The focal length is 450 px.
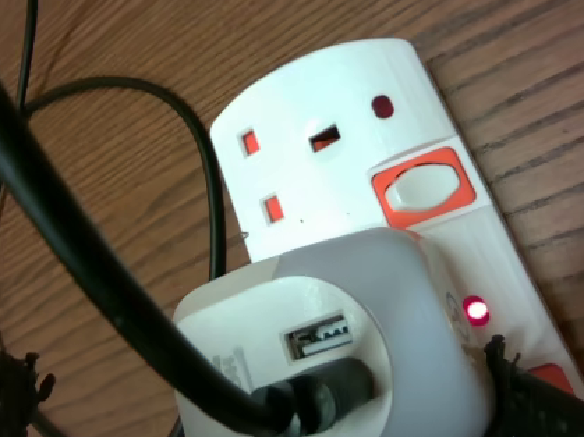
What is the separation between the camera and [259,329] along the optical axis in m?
0.092

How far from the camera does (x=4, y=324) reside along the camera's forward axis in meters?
0.235

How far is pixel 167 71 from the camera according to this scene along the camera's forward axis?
0.190 meters

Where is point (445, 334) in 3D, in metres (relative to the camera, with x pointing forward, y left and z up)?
(0.080, -0.026, -0.020)

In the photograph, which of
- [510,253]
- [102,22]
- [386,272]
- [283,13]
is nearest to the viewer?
[386,272]

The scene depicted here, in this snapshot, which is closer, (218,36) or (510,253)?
(510,253)

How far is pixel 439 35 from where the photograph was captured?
0.138 metres

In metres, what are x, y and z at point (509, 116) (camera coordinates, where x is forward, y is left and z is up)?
(0.128, -0.059, 0.028)

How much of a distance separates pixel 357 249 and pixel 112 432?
6.38 inches

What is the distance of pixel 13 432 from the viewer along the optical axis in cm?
8.3

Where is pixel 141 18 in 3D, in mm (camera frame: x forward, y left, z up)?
(200, 69, 92)

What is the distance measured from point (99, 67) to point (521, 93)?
0.182 m

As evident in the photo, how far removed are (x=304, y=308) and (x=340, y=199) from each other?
41mm

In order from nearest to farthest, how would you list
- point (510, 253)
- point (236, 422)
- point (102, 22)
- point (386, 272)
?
point (236, 422)
point (386, 272)
point (510, 253)
point (102, 22)

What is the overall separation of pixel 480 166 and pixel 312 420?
9.4 centimetres

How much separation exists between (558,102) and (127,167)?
0.531ft

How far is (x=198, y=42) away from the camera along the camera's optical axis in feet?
0.600

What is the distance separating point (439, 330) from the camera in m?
0.080

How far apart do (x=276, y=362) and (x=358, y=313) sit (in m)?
0.020

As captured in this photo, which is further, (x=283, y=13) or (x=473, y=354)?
(x=283, y=13)

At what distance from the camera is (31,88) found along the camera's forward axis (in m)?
0.239

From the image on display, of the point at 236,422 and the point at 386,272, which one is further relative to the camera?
the point at 386,272

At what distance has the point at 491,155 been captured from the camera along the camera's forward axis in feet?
0.424
